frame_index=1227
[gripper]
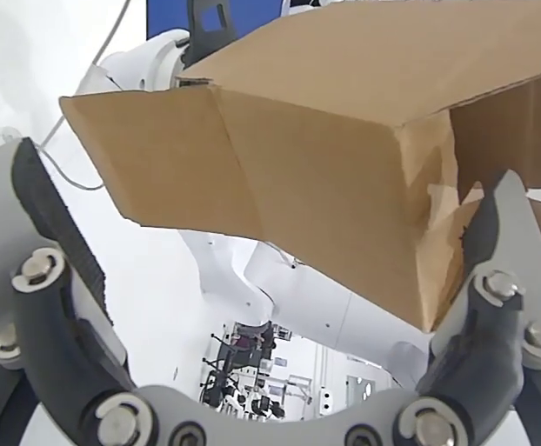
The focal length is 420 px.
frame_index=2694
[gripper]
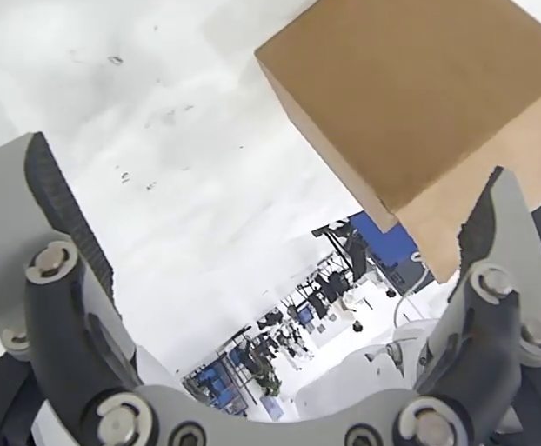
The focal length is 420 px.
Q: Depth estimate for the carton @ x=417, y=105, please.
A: around 5.3 inches
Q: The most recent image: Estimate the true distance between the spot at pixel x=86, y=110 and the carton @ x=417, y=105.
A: around 4.2 inches
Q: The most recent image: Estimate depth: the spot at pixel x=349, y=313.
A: around 219.8 inches
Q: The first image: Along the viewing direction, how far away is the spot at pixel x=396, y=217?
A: around 4.6 inches
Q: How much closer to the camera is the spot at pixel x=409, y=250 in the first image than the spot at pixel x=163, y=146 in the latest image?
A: 1.9 inches
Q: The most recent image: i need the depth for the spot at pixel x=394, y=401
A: around 2.7 inches
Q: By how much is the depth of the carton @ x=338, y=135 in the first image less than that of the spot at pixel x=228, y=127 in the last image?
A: 3.1 inches
